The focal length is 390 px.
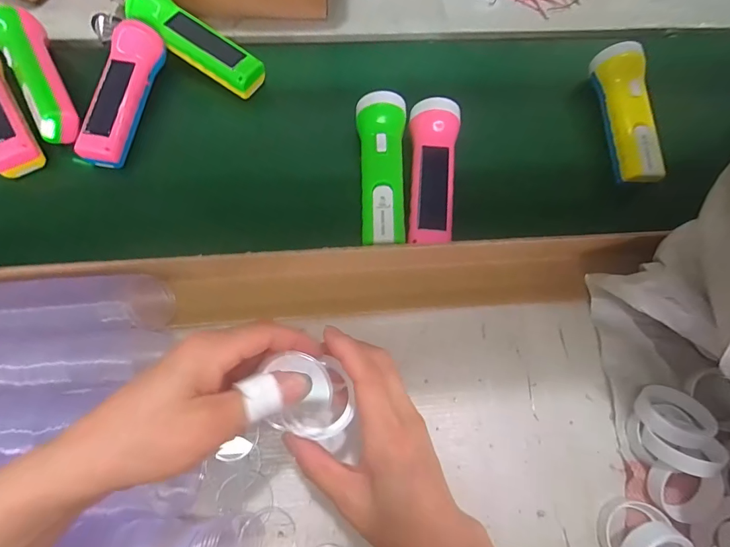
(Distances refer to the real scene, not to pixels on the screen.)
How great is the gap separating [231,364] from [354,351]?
0.070m

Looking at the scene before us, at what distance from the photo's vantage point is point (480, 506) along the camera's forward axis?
12.79 inches

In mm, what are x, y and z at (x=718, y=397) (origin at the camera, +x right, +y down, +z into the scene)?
(331, 117, 379)

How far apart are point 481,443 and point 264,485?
0.189 meters

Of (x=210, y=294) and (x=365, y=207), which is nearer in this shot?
(x=210, y=294)

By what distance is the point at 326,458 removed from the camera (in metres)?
0.233

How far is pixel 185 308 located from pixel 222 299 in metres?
0.034

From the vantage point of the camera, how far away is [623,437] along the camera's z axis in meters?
0.349

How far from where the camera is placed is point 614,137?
0.433 meters

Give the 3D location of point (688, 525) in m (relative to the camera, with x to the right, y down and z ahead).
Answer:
(0.266, 0.208, 0.329)

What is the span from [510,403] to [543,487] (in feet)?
0.231

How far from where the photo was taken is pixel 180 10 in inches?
17.12

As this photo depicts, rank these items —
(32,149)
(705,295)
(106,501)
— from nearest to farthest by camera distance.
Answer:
(106,501), (705,295), (32,149)

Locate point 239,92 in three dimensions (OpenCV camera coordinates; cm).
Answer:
(-14.2, -20.3, 43.7)

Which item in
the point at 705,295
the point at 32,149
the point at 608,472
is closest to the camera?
the point at 705,295

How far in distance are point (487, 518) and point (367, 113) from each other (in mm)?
390

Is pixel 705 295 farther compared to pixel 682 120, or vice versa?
pixel 682 120

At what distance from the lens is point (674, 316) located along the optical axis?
340 millimetres

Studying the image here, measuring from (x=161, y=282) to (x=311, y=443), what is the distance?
0.206 meters

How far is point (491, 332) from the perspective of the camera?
369 millimetres

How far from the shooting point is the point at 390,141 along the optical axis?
1.310ft

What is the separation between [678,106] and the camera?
514 millimetres

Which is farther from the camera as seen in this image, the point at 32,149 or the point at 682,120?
the point at 682,120
